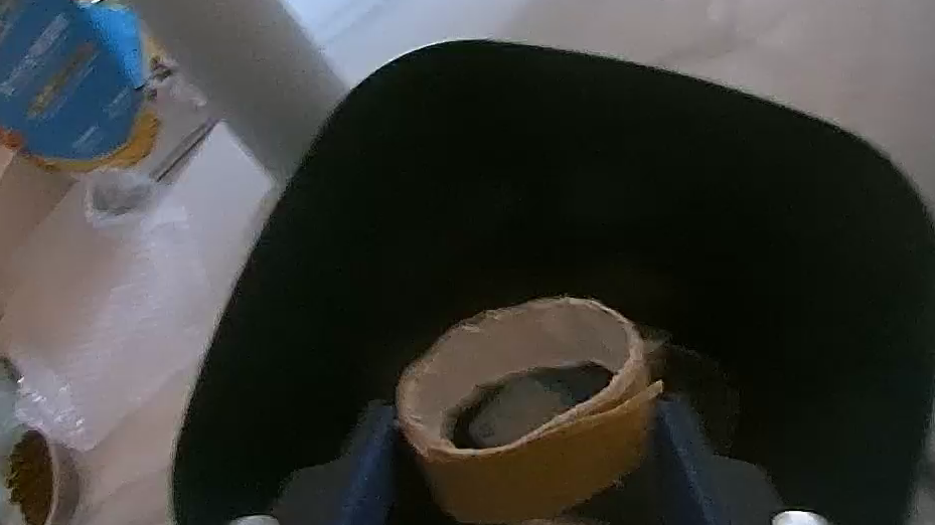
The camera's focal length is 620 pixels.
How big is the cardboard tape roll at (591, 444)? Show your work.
Physical size ≈ 4.7 cm
Opposite edges: (421, 463), (645, 351)
Size in pixels = √((645 - 421)² + (463 - 351)²) = 250 px
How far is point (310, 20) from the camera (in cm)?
62.9
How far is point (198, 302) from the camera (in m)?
0.507
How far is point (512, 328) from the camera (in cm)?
13.7
